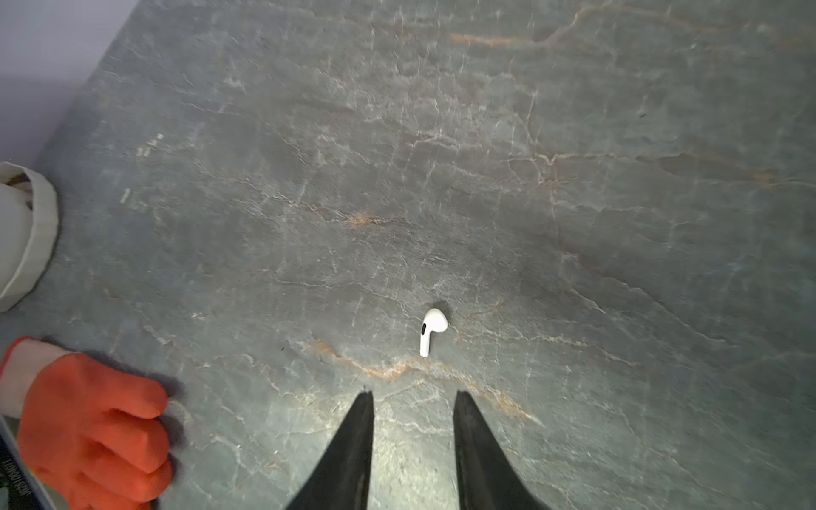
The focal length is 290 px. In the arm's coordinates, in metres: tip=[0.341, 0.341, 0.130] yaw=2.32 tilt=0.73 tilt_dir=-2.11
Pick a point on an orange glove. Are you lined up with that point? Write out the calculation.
Orange glove: at (92, 423)
Spot straight below the gripper: (447, 358)
Error right in the image: about -0.292 m
Error up in the image: about -0.052 m
Image right, in the arm's axes = (cos(yaw), sin(yaw)) = (cos(2.32), sin(2.32)) = (-0.681, 0.732)
Image up, in the arm's axes = (-sin(yaw), cos(yaw)) = (-0.732, -0.681)
Move = error right * image right + error up * image up = -0.292 * (-0.681, 0.732) + (-0.052) * (-0.732, -0.681) = (0.237, -0.178) m
Goal = tip + move = (0.341, 0.341) + (0.237, -0.178) = (0.578, 0.163) m
Distance to move = sqrt(0.237^2 + (-0.178)^2) = 0.296 m
Lined up (within 0.02 m)? 0.296 >= 0.02, so no
